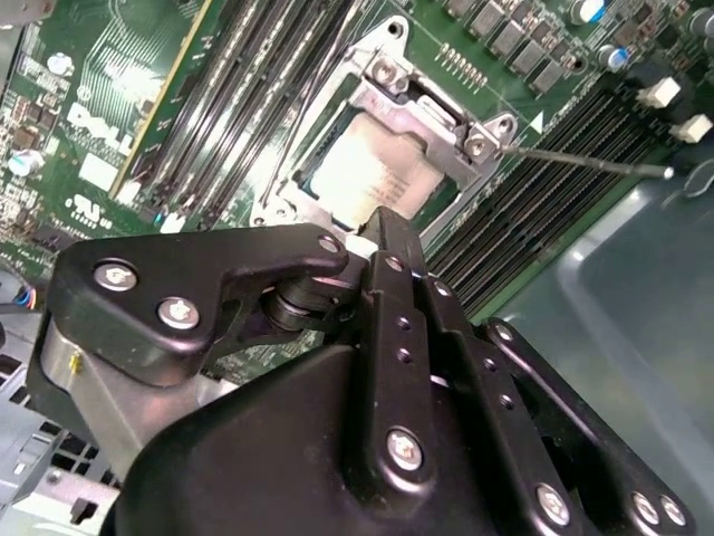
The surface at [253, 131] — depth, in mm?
Seen from the camera, the surface at [253, 131] lies at a depth of 173 millimetres.
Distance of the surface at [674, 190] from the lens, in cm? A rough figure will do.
Looking through the camera, the surface at [674, 190] is about 18 centimetres away.
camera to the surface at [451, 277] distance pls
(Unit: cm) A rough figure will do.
The distance between the lens and the surface at [451, 277] is 21 centimetres.
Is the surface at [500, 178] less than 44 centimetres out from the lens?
yep
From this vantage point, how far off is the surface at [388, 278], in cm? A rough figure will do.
The surface at [388, 278] is at a depth of 12 centimetres.
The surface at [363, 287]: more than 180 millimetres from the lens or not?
nope
